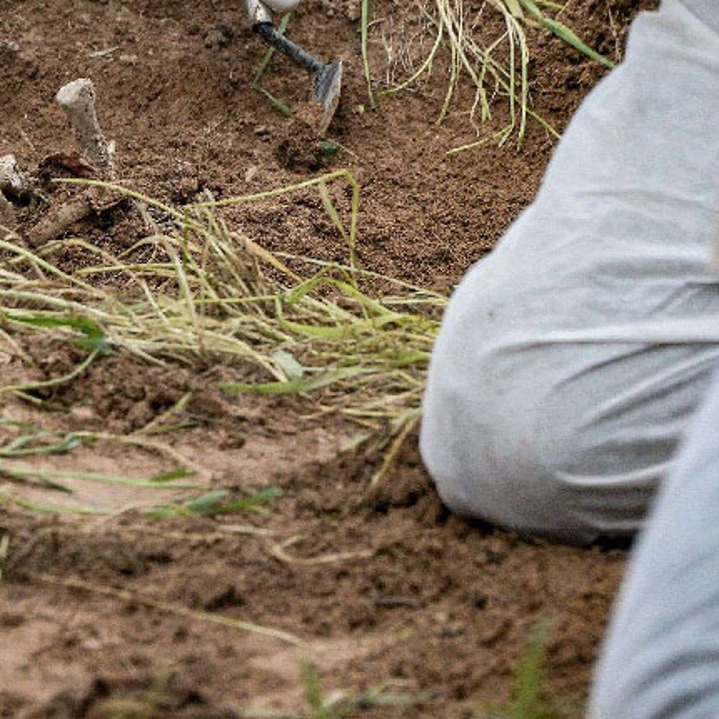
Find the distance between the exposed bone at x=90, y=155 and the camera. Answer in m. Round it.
2.0 meters

